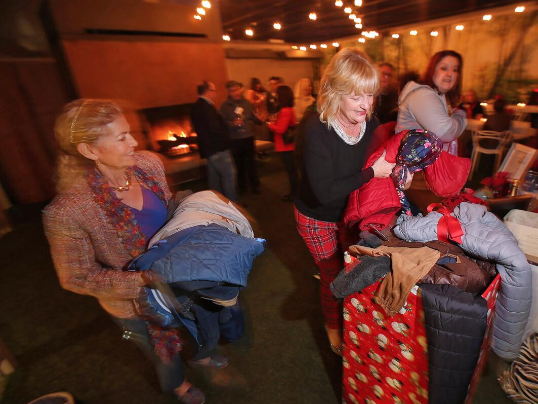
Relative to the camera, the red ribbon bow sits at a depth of 1.38 m.
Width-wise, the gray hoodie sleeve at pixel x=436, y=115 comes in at 0.17 m.
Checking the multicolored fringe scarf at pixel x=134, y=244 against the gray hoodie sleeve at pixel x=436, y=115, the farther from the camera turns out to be the gray hoodie sleeve.
